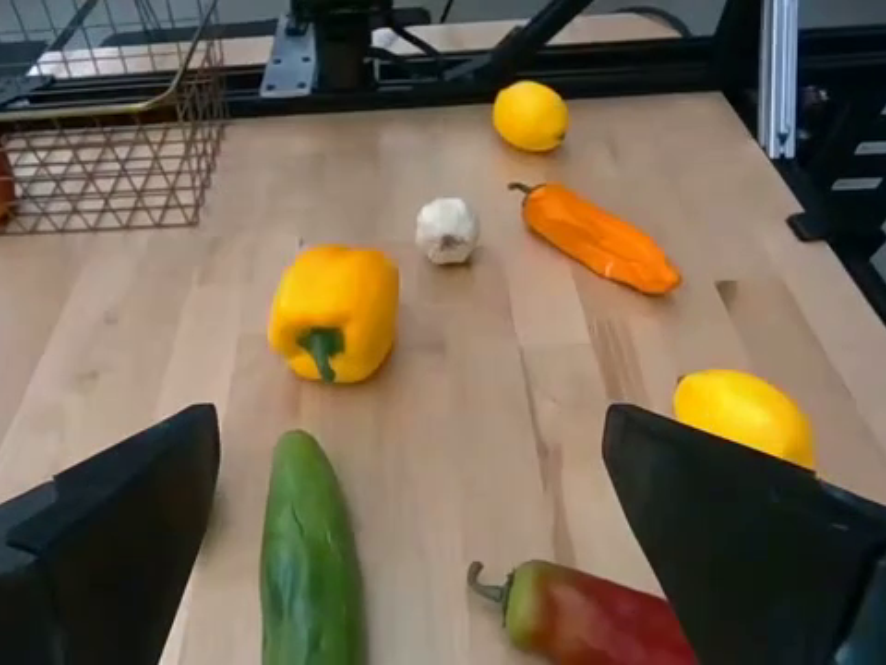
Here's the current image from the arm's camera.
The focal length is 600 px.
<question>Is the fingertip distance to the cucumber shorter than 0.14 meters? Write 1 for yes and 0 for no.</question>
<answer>0</answer>
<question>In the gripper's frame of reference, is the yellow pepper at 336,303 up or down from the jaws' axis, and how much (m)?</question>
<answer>0.041 meters down</answer>
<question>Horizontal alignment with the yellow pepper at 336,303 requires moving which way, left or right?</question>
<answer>left</answer>
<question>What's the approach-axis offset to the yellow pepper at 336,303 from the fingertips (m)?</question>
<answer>0.225 meters</answer>
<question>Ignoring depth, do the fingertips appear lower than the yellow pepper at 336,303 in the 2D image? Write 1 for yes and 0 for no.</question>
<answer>1</answer>
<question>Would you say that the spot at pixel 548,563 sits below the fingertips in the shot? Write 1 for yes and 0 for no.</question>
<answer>1</answer>
